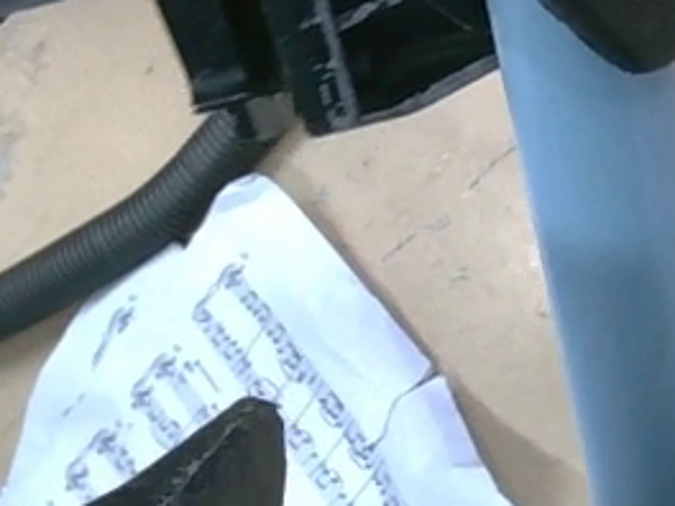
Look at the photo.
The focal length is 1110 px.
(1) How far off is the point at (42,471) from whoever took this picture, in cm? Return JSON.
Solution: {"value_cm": 46.4}
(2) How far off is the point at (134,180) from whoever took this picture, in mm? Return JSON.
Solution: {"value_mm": 482}
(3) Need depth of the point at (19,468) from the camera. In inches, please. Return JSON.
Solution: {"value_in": 18.6}
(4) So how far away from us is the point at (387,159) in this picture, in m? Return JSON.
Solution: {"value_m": 0.405}
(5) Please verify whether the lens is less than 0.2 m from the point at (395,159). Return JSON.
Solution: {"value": false}
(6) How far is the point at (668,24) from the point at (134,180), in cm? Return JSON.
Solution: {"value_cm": 40.1}
